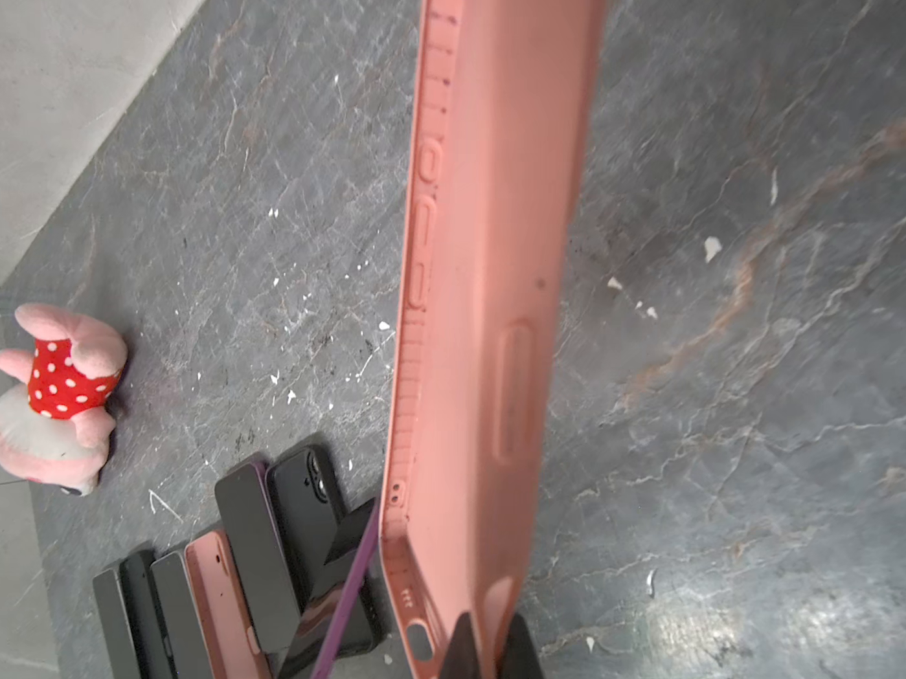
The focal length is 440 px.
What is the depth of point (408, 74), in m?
0.29
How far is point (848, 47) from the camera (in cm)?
18.7
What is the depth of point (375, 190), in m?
0.31
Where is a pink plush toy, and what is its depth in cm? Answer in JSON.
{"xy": [53, 423], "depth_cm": 44.9}
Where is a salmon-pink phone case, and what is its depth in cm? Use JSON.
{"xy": [239, 663], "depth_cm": 40.1}
